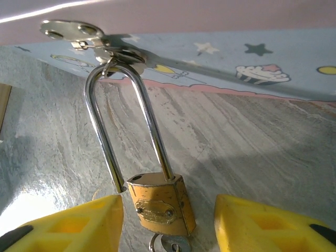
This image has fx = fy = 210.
Determine whether the pastel tin at column 273, row 58 is positioned to the right of the gripper in the frame.
yes
Find the gripper displacement, left-right and up-down in the camera view, that aligns it with the small silvery key at column 174, row 244. Give it in millimetres.
right by 2mm, down by 26mm
How should the TCP move vertically in its camera image, up or down, to point straight at the pastel tin at column 273, row 58?
up
